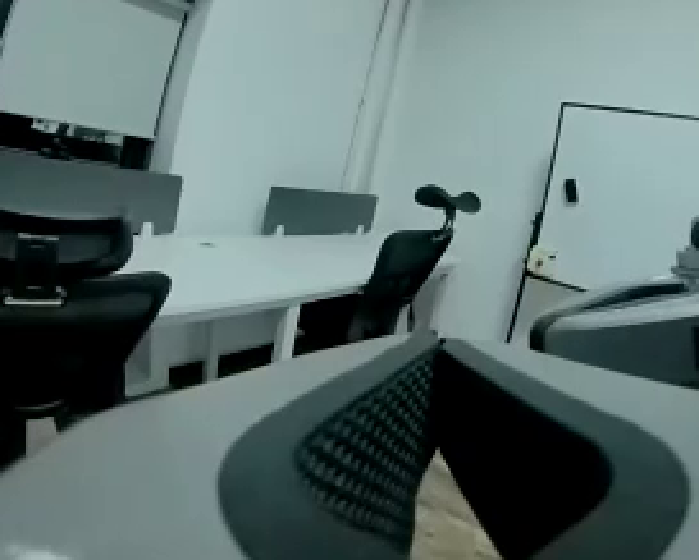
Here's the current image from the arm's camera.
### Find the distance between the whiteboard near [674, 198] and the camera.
About 136.9 centimetres

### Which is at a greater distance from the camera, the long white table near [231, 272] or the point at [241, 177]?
The point at [241, 177]

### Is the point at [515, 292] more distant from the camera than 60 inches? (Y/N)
Y

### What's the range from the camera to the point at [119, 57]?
About 138.1 centimetres

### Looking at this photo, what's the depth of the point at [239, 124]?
About 173.6 centimetres

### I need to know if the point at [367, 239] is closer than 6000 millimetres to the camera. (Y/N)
Y

